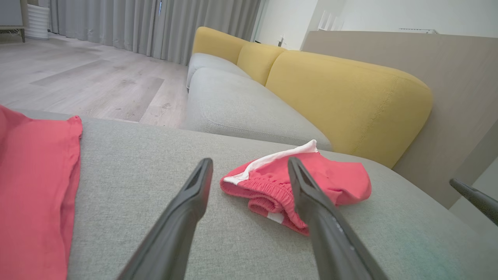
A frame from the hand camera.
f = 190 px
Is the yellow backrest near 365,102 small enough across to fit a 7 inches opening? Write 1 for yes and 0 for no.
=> 0
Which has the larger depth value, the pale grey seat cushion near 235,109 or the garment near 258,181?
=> pale grey seat cushion
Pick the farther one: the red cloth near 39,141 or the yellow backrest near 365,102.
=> yellow backrest
